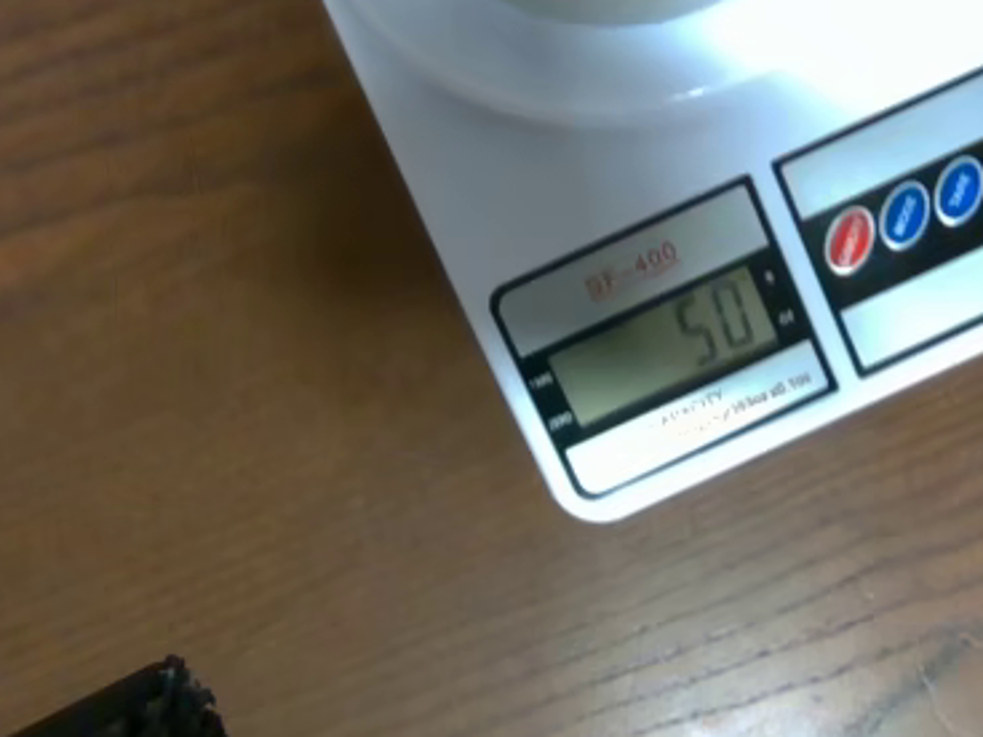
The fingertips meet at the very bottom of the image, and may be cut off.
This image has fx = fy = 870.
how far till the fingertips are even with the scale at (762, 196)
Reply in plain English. The along-axis distance from the fingertips to the scale at (762, 196) works out to 13.4 centimeters.
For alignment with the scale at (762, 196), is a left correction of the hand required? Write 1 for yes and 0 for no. 0
